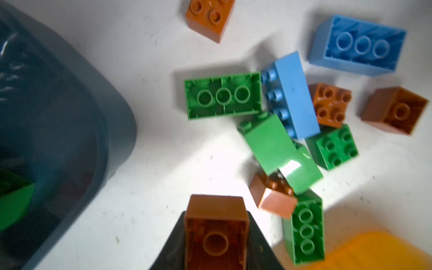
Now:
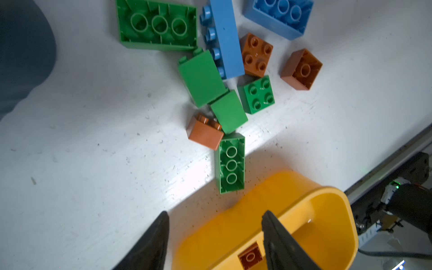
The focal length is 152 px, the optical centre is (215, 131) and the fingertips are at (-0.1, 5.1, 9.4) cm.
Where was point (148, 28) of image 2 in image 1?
[212, 101]
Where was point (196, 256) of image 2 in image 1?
out of view
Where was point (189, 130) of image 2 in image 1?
[254, 191]
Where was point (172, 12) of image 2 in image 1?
[234, 80]
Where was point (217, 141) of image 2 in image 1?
[290, 209]
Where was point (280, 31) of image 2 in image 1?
[357, 70]
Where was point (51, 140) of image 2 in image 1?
[131, 204]
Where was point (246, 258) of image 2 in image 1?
out of view
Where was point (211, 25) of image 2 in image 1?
[277, 86]
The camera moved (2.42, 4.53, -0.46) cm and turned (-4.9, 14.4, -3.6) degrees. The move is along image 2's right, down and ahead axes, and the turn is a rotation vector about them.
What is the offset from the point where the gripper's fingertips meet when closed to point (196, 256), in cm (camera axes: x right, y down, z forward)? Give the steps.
Same point in image 1: out of view, so can't triangulate
Estimated depth ~ 17.2 cm
Right of the camera ~ -2.2 cm
Down from the camera ~ 13.2 cm
From the fingertips = (right, down, depth) - fingertips = (-2.2, 13.2, 17.2) - (-0.1, 5.1, 9.4) = (-2.1, 8.1, 7.8) cm
Between the fingers? no
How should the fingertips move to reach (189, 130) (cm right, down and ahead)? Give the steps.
Same point in image 1: (254, 191)
Lens distortion: small, but non-square pixels can throw off triangulation
Estimated depth ~ 15.8 cm
Right of the camera = (x - centre x) * depth / focal length = (189 - 215) * 15.8 / 152 = -2.7 cm
Down from the camera = (y - centre y) * depth / focal length = (130 - 131) * 15.8 / 152 = -0.1 cm
From the fingertips = (right, down, depth) - fingertips = (-2.7, -0.1, 15.8) - (-0.1, 5.1, 9.4) = (-2.6, -5.2, 6.4) cm
Between the fingers? no
